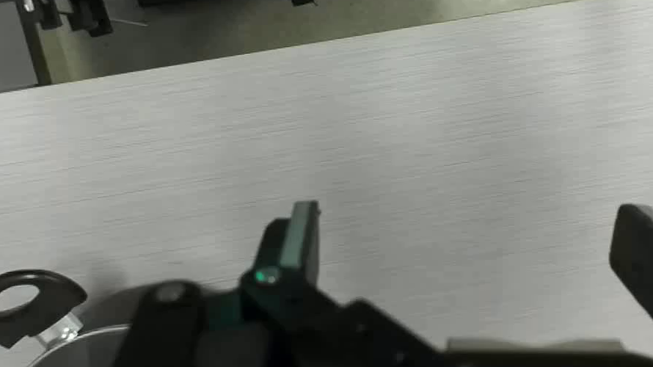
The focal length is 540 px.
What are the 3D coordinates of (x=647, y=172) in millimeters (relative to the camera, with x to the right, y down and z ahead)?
(331, -12, 533)

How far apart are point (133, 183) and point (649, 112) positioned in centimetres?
51.7

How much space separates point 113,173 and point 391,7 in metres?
0.95

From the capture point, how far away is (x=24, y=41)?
99.6 centimetres

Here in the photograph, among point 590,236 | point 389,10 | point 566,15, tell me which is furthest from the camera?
point 389,10

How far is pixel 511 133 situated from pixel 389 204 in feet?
0.46

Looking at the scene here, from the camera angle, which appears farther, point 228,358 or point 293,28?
point 293,28

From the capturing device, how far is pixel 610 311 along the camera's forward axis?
0.58 m

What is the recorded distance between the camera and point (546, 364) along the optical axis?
93mm

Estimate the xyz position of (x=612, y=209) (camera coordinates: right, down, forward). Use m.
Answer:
(0.298, 0.027, 0.544)

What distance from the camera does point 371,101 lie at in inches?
20.38

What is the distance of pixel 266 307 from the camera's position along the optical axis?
10.8 cm

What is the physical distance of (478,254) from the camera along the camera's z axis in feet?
1.83

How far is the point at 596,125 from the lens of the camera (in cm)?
52.1

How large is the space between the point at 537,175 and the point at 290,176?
0.25m

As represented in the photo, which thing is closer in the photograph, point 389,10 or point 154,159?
point 154,159

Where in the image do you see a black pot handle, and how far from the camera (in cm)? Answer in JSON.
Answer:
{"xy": [50, 309], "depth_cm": 45.6}

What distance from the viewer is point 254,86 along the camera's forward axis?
51.6 centimetres
